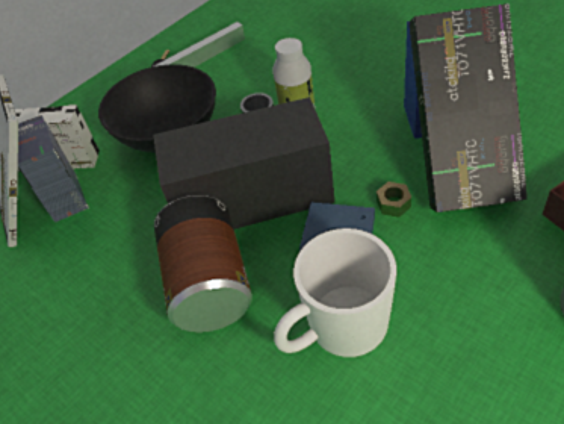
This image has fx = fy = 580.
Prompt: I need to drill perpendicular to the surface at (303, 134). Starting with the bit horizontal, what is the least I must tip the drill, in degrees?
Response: 90 deg.

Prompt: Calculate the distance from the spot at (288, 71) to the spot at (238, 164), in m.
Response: 0.16 m.

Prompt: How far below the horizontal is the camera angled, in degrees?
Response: 49 deg.

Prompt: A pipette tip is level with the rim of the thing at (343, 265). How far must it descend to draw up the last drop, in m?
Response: 0.08 m.

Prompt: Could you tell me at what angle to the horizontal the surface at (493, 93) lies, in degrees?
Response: 48 deg.

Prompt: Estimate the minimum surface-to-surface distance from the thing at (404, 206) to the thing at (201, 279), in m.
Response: 0.15 m.

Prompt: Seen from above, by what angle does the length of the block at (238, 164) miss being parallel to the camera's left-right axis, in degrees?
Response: 13 deg.

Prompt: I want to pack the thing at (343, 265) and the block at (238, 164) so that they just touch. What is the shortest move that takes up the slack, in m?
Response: 0.10 m.

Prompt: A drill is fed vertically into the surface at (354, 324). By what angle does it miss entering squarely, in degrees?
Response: 86 deg.

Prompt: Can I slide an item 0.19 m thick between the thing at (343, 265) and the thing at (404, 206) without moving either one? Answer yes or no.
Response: No.

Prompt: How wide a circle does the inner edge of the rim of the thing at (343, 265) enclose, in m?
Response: 0.07 m.

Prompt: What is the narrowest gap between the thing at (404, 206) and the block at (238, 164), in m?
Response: 0.04 m.

